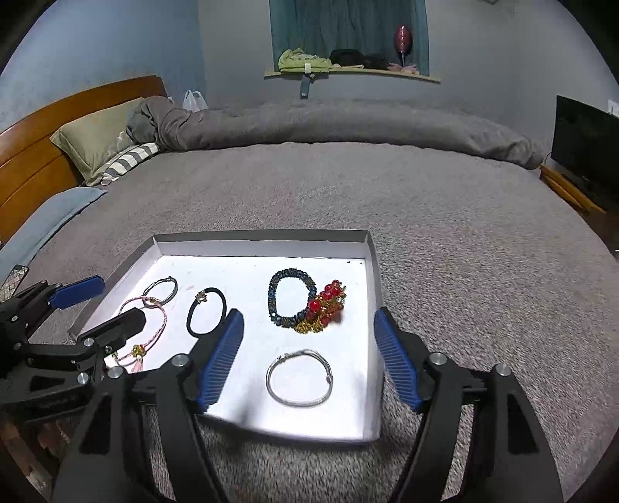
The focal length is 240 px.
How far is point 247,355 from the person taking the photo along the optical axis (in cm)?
17.5

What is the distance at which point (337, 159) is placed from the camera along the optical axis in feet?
1.796

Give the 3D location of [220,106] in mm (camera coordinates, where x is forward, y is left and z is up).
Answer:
(1984, 875, 1504)

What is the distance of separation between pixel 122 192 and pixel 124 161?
0.366 metres

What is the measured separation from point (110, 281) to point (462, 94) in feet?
8.610

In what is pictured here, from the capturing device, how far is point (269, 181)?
0.475 metres

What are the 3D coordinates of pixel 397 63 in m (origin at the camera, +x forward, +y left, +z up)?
(1.863, -1.001, 2.103)

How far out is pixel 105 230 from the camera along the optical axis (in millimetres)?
394

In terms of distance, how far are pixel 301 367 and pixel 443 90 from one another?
8.082 ft

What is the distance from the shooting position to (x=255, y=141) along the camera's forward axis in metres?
0.743

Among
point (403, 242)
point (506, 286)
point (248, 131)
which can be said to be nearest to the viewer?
point (506, 286)

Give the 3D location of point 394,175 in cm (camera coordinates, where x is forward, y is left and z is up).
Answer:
(45.1, -18.2, 16.0)

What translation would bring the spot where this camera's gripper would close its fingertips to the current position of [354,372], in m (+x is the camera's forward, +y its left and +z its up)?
(0.026, -0.034, -0.049)

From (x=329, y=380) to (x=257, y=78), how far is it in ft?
8.052

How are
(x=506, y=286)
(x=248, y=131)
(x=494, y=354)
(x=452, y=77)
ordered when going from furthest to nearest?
(x=452, y=77), (x=248, y=131), (x=506, y=286), (x=494, y=354)

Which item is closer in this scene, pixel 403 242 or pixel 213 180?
pixel 403 242

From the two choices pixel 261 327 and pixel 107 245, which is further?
pixel 107 245

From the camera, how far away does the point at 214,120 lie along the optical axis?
79.3 cm

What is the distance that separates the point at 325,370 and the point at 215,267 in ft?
0.585

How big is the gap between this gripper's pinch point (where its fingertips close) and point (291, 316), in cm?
7.9

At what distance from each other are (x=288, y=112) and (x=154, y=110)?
2.399 feet

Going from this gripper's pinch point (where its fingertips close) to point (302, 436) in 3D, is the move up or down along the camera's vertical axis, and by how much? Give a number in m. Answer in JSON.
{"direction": "down", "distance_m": 0.080}

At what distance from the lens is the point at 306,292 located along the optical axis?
22.6cm

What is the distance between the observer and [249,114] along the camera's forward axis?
0.771 m

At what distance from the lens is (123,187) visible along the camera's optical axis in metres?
0.634

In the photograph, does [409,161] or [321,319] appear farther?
[409,161]

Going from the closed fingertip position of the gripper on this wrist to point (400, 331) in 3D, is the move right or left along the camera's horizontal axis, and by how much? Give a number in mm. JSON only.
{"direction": "right", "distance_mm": 37}
